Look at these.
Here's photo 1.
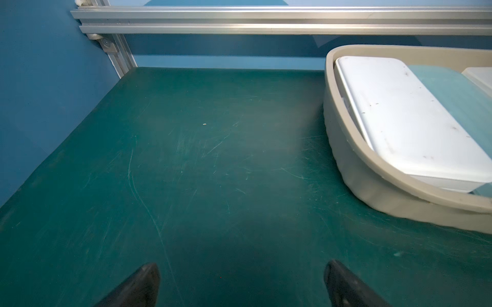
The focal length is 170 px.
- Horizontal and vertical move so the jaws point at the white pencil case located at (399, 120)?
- Right: 6.2 inches, up: 1.7 inches.
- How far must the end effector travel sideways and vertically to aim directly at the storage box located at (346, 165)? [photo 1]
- Right: 4.2 inches, up: 0.1 inches.
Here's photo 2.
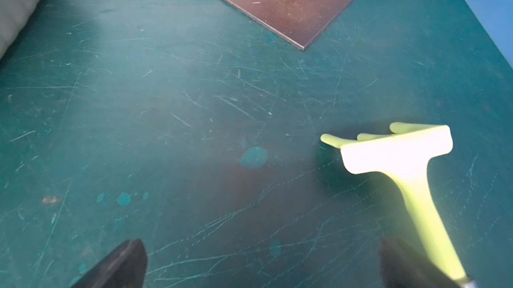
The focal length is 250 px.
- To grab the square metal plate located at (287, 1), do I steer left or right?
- Right.
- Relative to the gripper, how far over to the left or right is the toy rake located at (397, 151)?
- Right: 3.3 inches.
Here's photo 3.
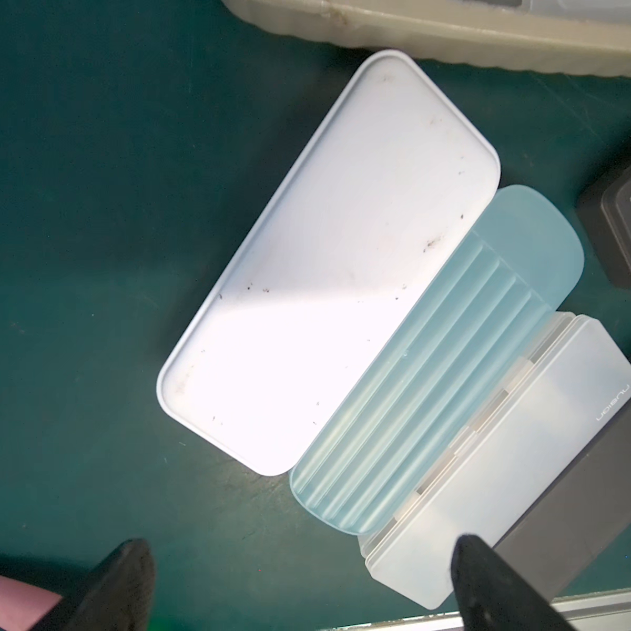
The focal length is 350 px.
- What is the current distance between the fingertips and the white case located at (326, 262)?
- 4.5 inches.
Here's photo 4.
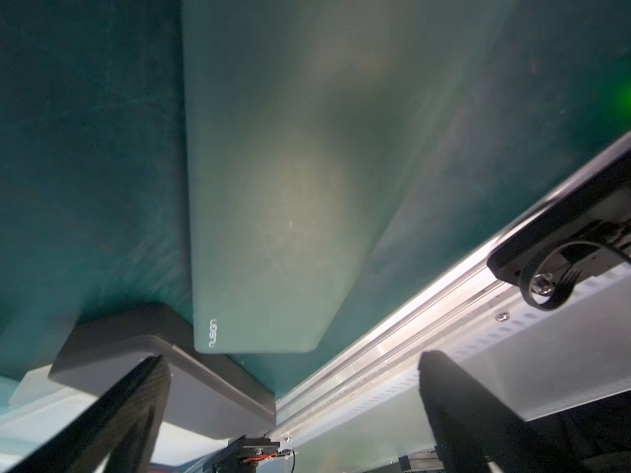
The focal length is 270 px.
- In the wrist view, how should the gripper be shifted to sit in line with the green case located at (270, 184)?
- Left: 0.3 inches, up: 2.4 inches.
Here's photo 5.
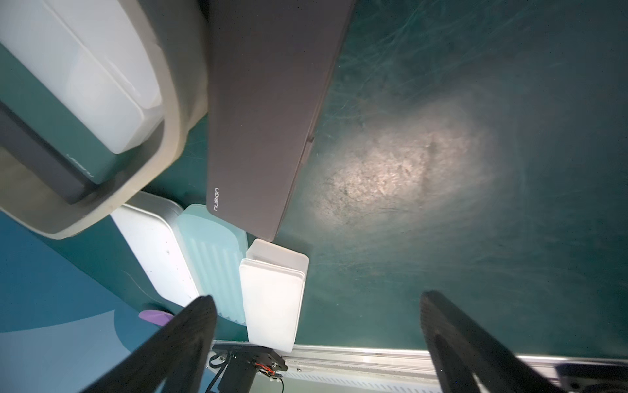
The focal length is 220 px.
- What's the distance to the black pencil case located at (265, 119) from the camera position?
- 5.4 inches.
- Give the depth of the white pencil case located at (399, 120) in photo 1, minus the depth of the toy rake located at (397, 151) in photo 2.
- 1.0 inches.
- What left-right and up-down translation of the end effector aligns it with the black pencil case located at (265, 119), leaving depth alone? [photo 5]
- Left: 1.2 inches, up: 2.5 inches.
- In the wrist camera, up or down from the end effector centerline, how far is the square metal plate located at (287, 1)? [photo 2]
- Up: 2.9 inches.
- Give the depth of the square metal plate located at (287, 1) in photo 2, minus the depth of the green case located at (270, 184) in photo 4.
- 7.1 inches.
